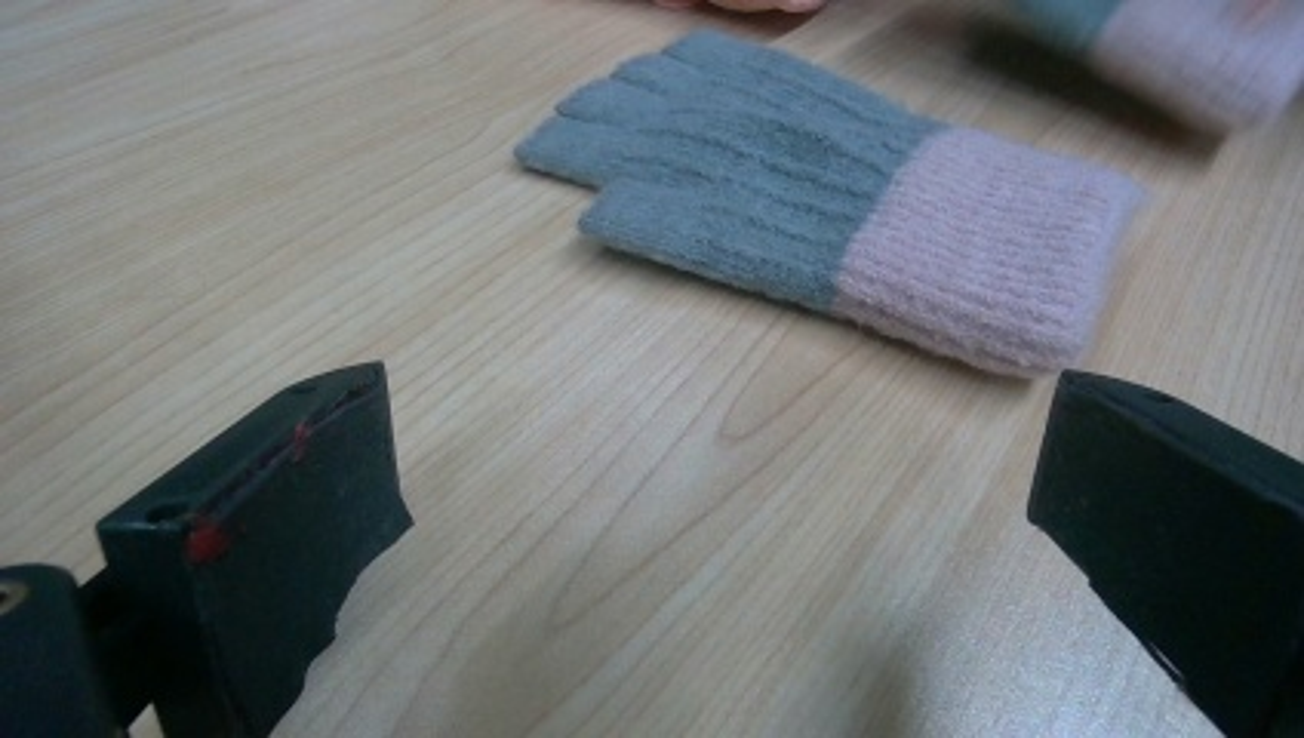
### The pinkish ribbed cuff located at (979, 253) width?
~2.1 in

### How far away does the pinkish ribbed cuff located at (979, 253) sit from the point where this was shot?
~6.0 in

